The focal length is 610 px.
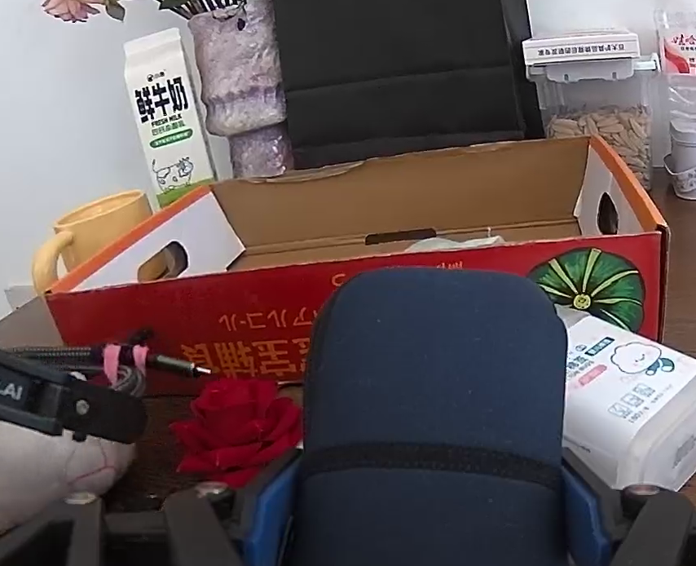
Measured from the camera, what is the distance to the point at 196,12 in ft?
2.14

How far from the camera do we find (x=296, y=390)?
30.4cm

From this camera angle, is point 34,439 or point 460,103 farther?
point 460,103

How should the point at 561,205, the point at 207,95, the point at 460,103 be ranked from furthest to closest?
the point at 207,95 > the point at 460,103 > the point at 561,205

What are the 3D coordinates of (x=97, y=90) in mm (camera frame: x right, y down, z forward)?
(-425, -322, 919)

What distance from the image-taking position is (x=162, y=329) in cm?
30.7

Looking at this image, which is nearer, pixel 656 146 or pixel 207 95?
pixel 656 146

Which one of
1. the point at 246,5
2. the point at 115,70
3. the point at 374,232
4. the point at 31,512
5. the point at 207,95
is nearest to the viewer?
the point at 31,512

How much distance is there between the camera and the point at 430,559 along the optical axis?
93 mm

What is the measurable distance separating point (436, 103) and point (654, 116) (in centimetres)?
21.6

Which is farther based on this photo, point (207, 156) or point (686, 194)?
point (207, 156)

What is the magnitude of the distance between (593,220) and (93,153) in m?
0.87

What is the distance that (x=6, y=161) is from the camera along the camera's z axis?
1114 mm

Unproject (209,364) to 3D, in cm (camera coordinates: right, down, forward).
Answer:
(-7.3, 4.2, 31.1)

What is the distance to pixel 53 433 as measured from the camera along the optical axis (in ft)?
0.56

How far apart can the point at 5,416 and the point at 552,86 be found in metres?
0.49

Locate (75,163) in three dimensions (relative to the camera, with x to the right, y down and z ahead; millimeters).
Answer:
(-499, -218, 1010)

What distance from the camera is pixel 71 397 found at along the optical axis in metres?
0.18

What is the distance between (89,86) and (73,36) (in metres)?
0.10

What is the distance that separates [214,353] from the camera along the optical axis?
30.6cm

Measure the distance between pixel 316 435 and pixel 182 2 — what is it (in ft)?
2.19

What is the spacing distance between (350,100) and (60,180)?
0.70m

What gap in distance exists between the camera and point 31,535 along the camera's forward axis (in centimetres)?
7.6
